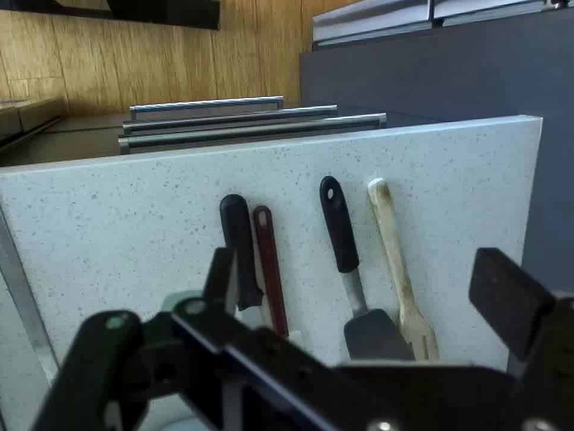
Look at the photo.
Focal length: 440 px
> So how far is the counter at (152, 191) from the spot at (488, 307) (cm)? Round it.
35 cm.
> If you measured straight from the wooden fork at (391, 239) to the spatula at (341, 233) with a ruler, what would you get (cm)? Round it.
7 cm.
> How far back is the counter at (152, 191) relative to the spot at (488, 307), as seen by the camera (cm)? Round it.
28 cm.
> Quick check: how far is the spot at (290, 48) from the spot at (359, 272) (cm)? Round it.
94 cm.
> Tell me the distance from the viewpoint to the spatula at (341, 233). Measure in cm. Round it.
48 cm.
> Where along the depth axis is the spot at (340, 143), counting from the camera (cm)? Round it.
47 cm.
> What's the distance from my viewpoint to the wooden fork at (391, 239) (cm)? Round it.
51 cm.
